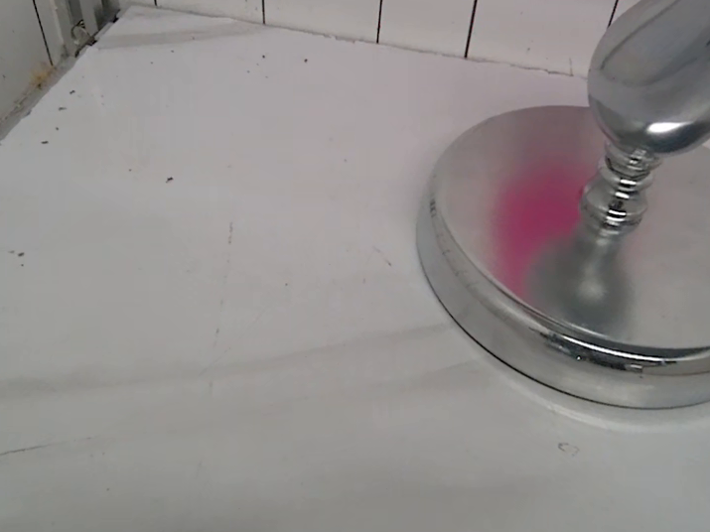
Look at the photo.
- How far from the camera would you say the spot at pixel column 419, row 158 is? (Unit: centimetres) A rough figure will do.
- 33 cm.
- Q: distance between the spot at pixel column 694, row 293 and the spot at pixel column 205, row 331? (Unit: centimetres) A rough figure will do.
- 19 cm.
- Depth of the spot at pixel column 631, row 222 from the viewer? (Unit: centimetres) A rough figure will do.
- 27 cm.
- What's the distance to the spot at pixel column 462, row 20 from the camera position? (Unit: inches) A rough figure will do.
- 15 in.
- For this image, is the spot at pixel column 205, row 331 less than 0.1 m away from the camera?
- Nope.
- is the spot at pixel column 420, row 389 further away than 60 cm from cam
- Nope.
